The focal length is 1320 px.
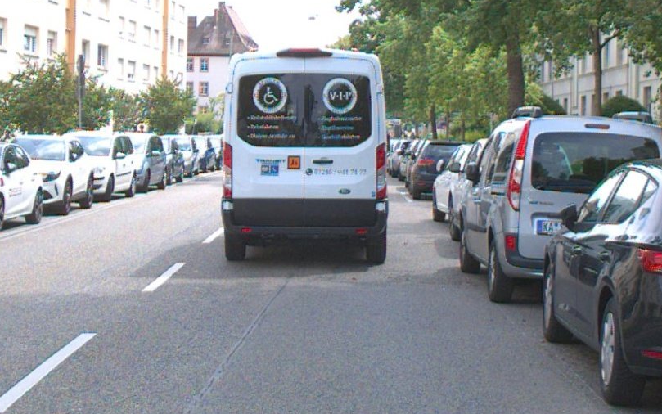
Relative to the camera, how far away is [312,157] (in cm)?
1487

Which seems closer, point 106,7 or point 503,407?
point 503,407

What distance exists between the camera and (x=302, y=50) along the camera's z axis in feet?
49.1

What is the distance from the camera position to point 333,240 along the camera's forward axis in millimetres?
16079

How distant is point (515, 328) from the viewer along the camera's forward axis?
10883 mm

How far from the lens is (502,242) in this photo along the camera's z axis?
1271cm

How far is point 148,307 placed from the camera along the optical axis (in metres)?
11.7

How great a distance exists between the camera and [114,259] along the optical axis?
16438 mm

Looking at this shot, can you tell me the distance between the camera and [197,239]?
19.6 meters

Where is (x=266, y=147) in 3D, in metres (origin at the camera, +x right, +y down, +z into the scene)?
(-0.73, -0.64, 15.00)

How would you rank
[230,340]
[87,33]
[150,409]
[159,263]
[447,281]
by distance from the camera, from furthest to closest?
1. [87,33]
2. [159,263]
3. [447,281]
4. [230,340]
5. [150,409]

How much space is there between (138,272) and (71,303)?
2.99 metres

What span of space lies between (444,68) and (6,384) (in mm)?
67986

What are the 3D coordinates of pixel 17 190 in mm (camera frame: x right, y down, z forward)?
(-5366, -264, 22439)

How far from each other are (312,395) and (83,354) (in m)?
2.06

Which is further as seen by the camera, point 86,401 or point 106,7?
point 106,7

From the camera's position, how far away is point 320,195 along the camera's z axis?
14.9 m

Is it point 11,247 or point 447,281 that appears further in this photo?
point 11,247

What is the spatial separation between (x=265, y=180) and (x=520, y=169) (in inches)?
135

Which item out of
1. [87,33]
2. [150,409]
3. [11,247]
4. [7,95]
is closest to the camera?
[150,409]

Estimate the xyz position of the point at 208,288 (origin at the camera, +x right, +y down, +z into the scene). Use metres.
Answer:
(-1.22, 0.77, 13.13)

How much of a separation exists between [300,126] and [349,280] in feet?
6.25

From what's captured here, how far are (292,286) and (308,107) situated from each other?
2479mm
